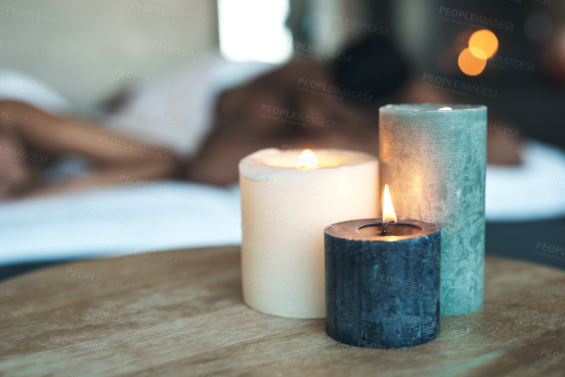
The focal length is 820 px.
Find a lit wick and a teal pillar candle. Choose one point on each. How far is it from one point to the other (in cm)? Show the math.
Lit wick: at (387, 211), depth ≈ 49.5 cm
Teal pillar candle: at (442, 186), depth ≈ 52.0 cm
Gap in the image plane ≈ 4.1 cm
Depth gap = 52.0 - 49.5 = 2.5 cm
Total distance = √(gap in the image plane² + depth gap²) = √(4.1² + 2.5²) = 4.8 cm
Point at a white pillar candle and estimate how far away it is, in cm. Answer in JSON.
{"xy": [296, 223], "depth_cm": 53.1}
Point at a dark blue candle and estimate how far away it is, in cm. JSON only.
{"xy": [382, 282], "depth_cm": 47.0}
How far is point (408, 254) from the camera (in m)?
0.470
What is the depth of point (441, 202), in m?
0.521
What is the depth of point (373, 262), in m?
0.469
